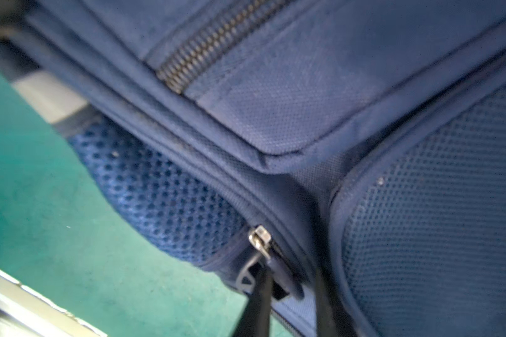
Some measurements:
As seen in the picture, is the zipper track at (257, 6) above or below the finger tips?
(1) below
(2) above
(2) above
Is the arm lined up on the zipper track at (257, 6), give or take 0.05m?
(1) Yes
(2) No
(2) No
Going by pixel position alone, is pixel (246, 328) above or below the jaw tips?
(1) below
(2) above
(1) below
